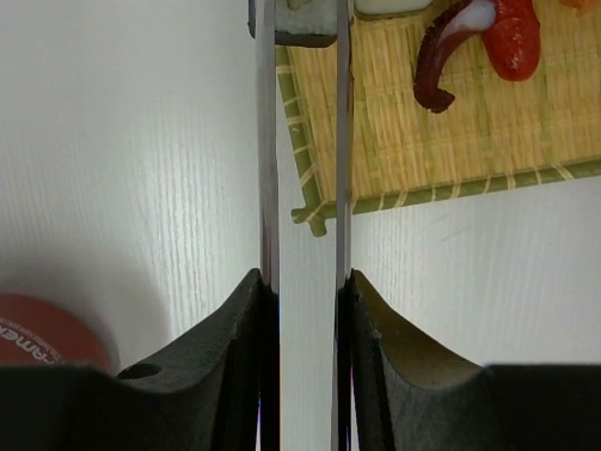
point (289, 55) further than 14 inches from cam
nope
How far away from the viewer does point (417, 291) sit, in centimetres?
about 31 centimetres
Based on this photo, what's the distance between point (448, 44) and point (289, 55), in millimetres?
about 89 millimetres
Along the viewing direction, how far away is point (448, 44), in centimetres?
about 25 centimetres
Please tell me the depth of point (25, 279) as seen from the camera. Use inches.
about 13 inches
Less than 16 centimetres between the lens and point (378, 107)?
nope
